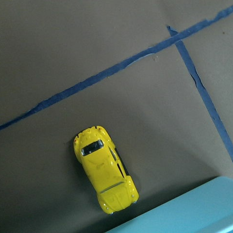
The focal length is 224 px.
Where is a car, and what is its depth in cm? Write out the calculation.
Location: (104, 170)
Endpoints: (85, 129), (124, 208)
Size in pixels = sqrt((124 - 85)**2 + (208 - 129)**2) = 88 px
Real size ~ 10.2 cm
Depth = focal length * real size / size in pixels = 224 * 10.2 / 88 = 26.0 cm
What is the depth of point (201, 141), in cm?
28.9
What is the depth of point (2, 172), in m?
0.279
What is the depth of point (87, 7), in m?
0.277
